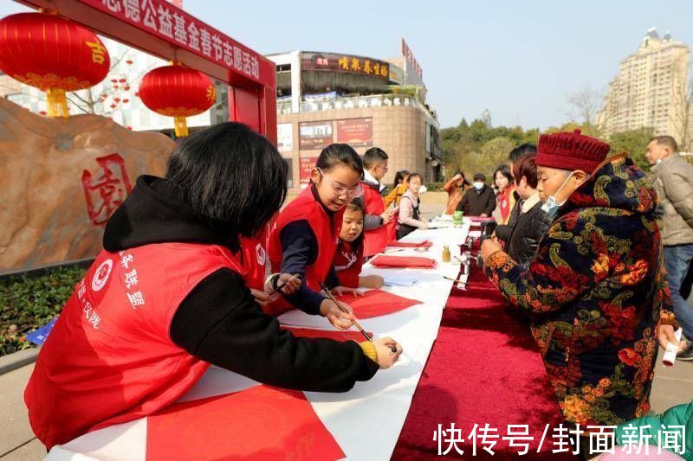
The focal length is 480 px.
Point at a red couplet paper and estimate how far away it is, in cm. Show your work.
Location: (242, 429)
Edge pixels: (146, 431), (325, 427)
Size in the image = sqrt((325 - 146)**2 + (431 - 427)**2) = 179 px
Actual size ~ 36.3 cm
Depth = focal length * actual size / size in the image = 480 * 36.3 / 179 = 97.3 cm
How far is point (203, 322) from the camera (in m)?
0.859
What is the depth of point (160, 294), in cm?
87.4
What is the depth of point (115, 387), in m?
0.981
